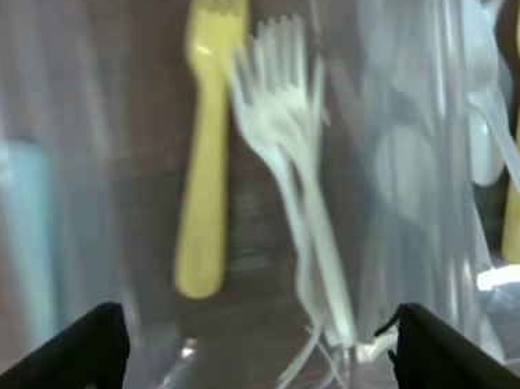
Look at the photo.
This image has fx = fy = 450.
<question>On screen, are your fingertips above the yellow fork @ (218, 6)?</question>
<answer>No.</answer>
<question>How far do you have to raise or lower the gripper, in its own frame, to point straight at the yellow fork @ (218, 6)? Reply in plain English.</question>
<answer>In the gripper frame, the vertical correction needed to align with the yellow fork @ (218, 6) is 45 mm up.</answer>
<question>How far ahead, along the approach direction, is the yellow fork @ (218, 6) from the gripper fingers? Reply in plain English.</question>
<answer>Projected onto the approach axis, the distance from the fingertips to the yellow fork @ (218, 6) comes to 156 mm.</answer>
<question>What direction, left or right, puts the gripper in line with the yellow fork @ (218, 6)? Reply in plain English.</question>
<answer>Aligning the TCP with the yellow fork @ (218, 6) requires a shift to the left.</answer>
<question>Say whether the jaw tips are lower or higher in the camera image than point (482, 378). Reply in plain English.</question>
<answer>The jaw tips are higher in the camera image.</answer>
